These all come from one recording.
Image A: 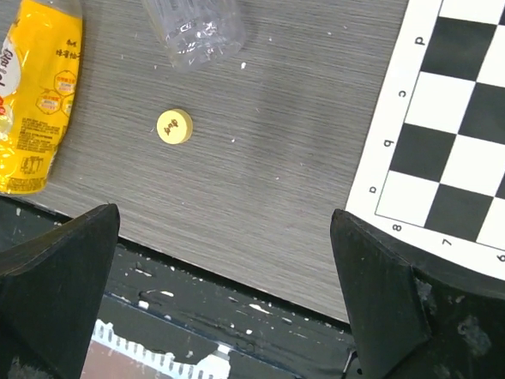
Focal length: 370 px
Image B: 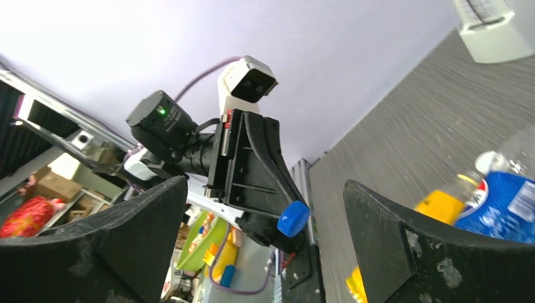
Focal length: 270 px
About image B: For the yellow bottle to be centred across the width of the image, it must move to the left.
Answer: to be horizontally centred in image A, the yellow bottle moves right.
